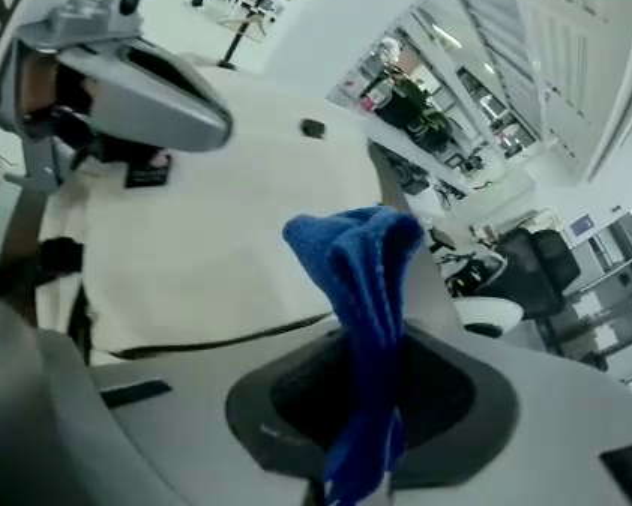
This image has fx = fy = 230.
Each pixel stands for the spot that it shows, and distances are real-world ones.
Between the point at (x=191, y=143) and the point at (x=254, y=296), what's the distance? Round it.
The distance is about 0.12 meters.

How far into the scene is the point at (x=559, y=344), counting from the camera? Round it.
Close to 2.97 meters.

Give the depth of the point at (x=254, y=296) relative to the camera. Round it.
It's roughly 0.19 meters from the lens.

